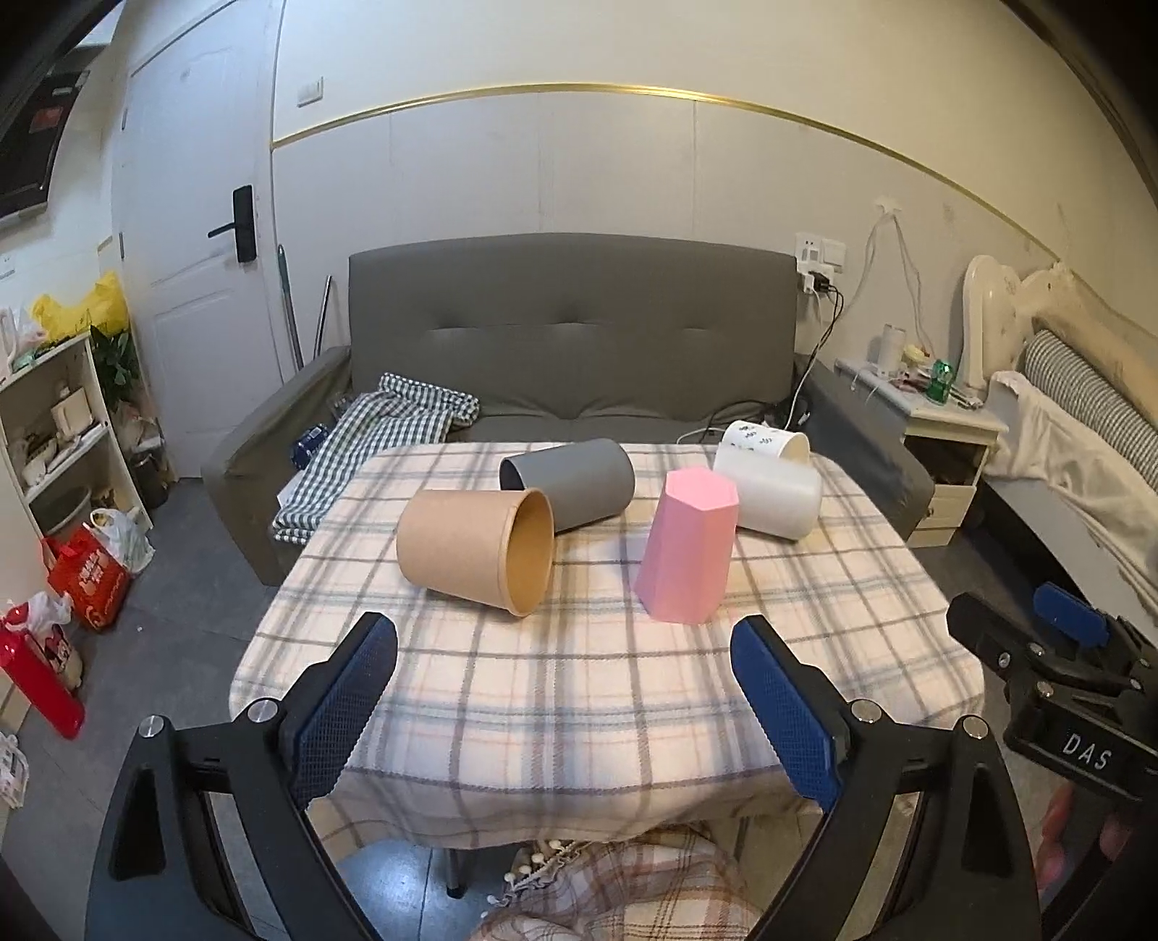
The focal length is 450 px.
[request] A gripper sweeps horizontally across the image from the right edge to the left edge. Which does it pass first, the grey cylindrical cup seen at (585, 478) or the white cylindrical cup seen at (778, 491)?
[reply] the white cylindrical cup
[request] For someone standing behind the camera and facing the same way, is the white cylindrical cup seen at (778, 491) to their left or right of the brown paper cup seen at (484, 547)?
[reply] right
